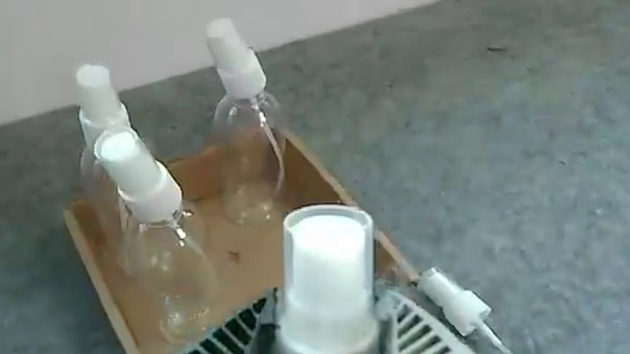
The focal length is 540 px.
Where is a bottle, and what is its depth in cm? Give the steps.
Pixel: (249, 115)
Opposite edges: (213, 123), (280, 117)
Size in the image = √((280 - 213)² + (123 - 117)²) = 67 px
Physical size ≈ 4.0 cm
Depth = focal length · physical size / size in the image = 540 · 4.0 / 67 = 32.2 cm
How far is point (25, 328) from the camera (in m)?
0.316
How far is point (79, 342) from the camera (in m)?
0.312
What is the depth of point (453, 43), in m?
0.515
